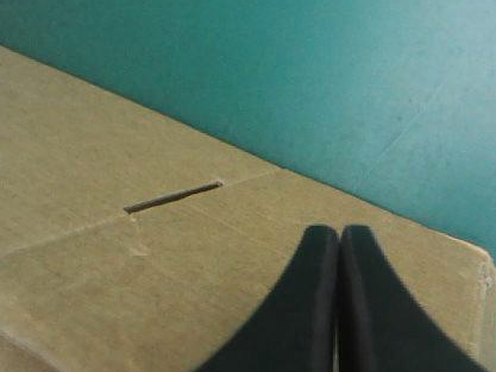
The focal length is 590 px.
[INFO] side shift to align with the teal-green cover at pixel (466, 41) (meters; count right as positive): +0.062
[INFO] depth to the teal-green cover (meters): 0.280
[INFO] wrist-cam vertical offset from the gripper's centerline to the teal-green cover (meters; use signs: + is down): -0.007
